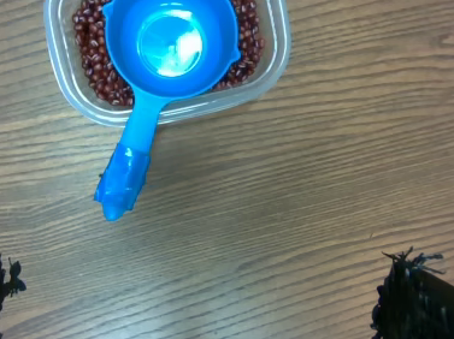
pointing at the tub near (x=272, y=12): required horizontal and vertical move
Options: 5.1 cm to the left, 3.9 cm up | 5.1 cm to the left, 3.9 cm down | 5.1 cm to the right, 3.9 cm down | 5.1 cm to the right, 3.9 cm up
5.1 cm to the right, 3.9 cm up
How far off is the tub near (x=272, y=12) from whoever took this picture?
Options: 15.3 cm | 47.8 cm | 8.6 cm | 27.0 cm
27.0 cm
